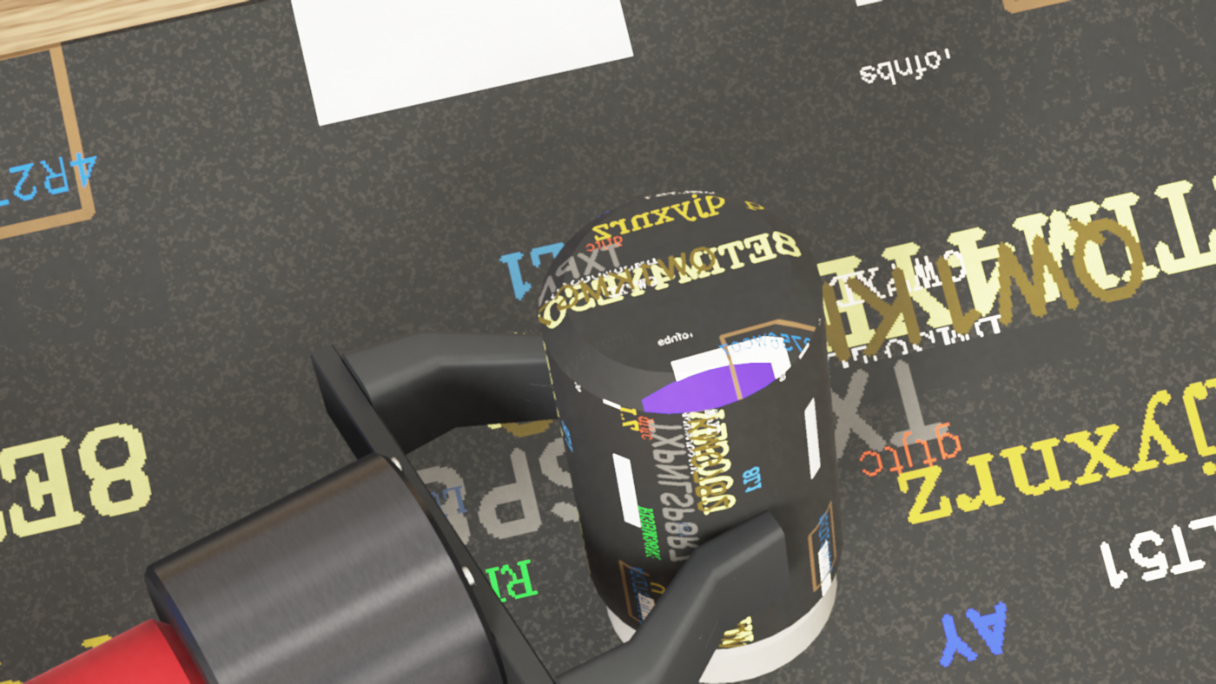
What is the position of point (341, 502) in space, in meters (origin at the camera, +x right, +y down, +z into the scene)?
(-0.057, 0.034, 0.668)

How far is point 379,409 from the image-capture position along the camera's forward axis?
711 millimetres

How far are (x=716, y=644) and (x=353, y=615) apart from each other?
8.2 cm

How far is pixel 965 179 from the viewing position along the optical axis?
83.2 centimetres

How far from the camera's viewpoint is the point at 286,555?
0.66m

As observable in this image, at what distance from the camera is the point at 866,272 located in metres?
0.83

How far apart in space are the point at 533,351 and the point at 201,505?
0.14 meters

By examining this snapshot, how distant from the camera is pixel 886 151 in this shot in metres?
0.83

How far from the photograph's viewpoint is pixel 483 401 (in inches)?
28.42

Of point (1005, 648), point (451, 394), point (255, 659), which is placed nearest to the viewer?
point (255, 659)

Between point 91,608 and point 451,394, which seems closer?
point 451,394

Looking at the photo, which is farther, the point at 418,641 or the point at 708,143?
the point at 708,143

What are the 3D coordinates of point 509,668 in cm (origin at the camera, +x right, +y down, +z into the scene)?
(-2.1, 6.9, 66.5)

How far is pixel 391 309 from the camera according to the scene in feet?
2.70

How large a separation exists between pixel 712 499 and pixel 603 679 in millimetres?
47

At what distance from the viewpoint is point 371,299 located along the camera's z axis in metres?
0.82

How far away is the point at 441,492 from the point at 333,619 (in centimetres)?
16.0

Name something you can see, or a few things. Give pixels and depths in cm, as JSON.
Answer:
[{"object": "jar", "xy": [697, 407], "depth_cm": 64.6}]
